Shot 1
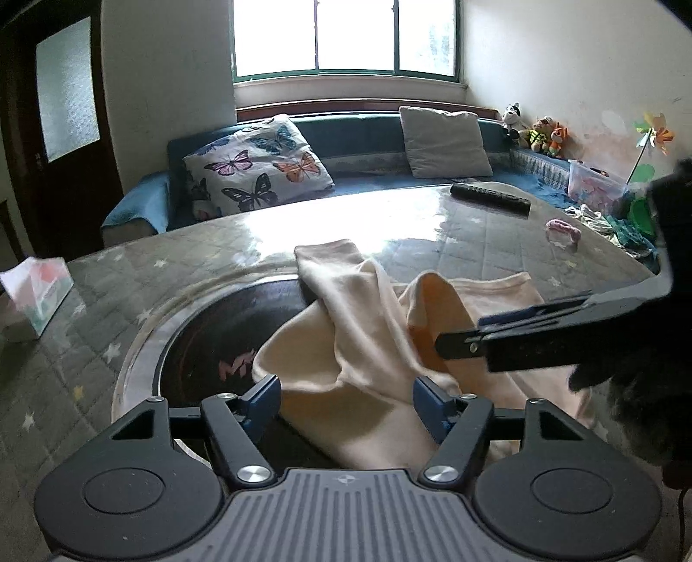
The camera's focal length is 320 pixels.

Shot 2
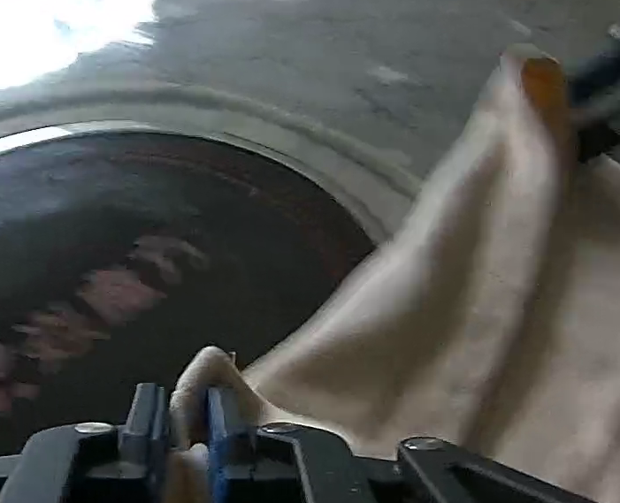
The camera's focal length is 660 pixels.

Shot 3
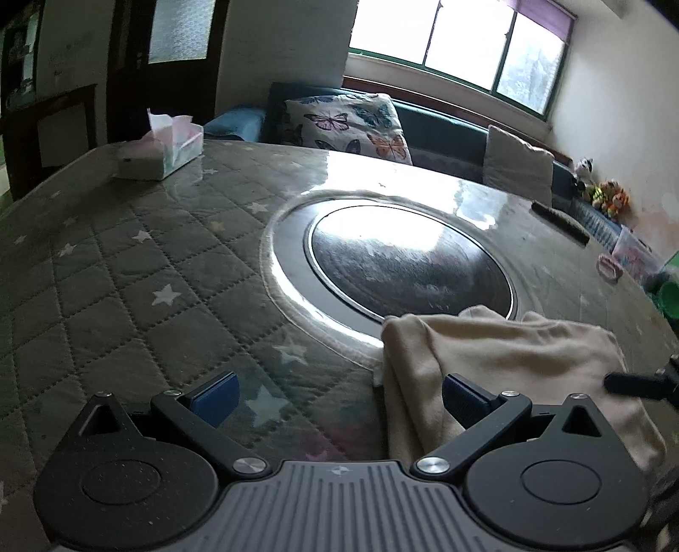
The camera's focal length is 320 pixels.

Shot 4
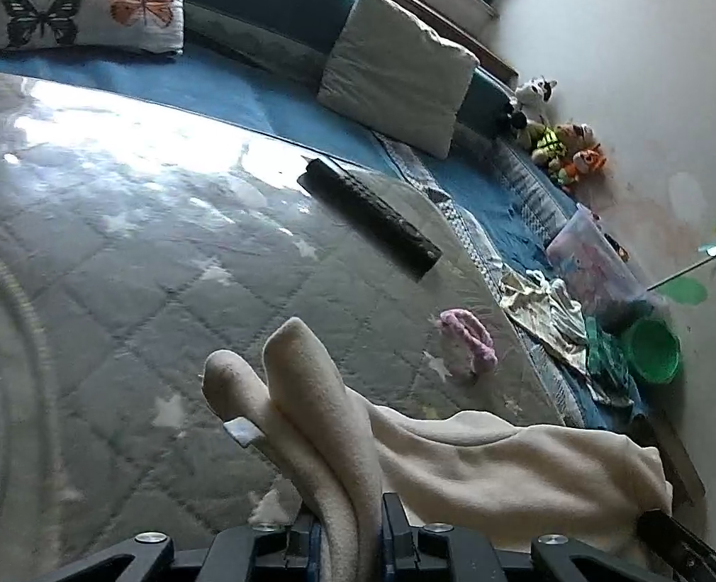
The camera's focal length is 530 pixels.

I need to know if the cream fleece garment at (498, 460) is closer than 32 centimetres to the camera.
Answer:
yep
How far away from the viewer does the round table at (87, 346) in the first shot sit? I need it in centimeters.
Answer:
26.2
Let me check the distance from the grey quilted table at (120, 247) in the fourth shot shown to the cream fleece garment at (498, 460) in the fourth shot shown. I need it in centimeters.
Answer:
25.5
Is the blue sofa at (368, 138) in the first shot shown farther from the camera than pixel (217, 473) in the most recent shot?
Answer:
yep
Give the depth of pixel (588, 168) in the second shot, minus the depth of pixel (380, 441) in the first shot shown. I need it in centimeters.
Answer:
7.0
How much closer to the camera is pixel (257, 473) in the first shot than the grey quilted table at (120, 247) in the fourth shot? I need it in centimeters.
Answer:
24.9
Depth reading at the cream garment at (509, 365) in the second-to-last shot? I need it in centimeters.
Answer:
19.3
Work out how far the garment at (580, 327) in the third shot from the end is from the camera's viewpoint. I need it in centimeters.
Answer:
20.4
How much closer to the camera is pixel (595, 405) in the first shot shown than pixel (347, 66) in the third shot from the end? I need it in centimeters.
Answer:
12.6
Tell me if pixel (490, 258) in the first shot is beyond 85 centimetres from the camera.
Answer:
nope
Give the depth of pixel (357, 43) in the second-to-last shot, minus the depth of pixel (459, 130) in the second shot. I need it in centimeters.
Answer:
163.0
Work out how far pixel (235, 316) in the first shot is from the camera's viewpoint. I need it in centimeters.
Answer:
30.6
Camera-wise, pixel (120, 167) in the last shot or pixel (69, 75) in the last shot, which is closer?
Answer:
pixel (120, 167) in the last shot
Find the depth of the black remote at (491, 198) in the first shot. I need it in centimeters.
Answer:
54.9
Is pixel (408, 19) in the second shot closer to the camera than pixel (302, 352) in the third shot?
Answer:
nope
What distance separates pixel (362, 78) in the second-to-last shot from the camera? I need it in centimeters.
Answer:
201.0
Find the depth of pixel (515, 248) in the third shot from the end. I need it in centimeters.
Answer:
22.3
